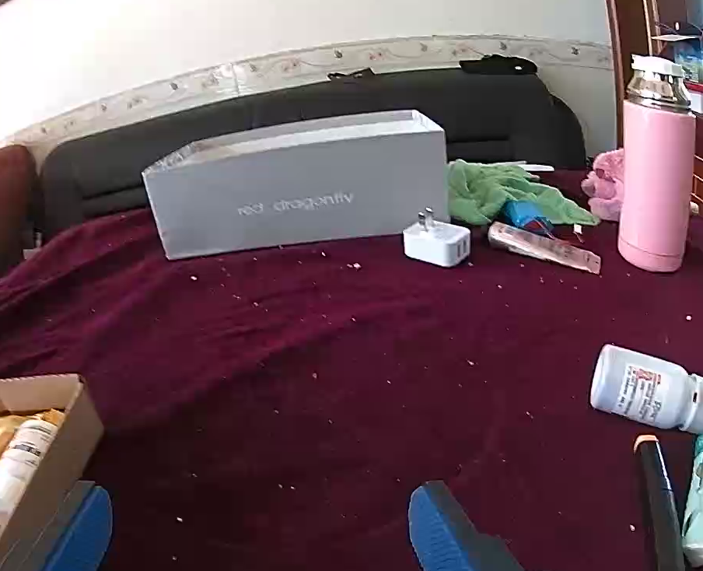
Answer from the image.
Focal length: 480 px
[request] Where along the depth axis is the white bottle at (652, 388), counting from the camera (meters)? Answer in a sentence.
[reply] Relative to the camera, the white bottle at (652, 388) sits at a depth of 0.203 m.
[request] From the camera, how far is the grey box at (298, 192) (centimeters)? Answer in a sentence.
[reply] The z-distance from the camera to the grey box at (298, 192) is 43.6 cm.
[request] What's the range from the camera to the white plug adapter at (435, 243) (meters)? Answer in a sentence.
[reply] In camera coordinates, the white plug adapter at (435, 243) has a depth of 0.391 m.
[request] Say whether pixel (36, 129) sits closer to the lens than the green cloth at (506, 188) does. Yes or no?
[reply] no
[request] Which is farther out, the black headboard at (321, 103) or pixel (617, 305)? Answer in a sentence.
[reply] Of the pair the black headboard at (321, 103) and pixel (617, 305), the one farther out is the black headboard at (321, 103).
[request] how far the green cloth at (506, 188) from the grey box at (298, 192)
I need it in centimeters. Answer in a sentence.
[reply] The grey box at (298, 192) lies at a distance from the green cloth at (506, 188) of about 23.2 cm.
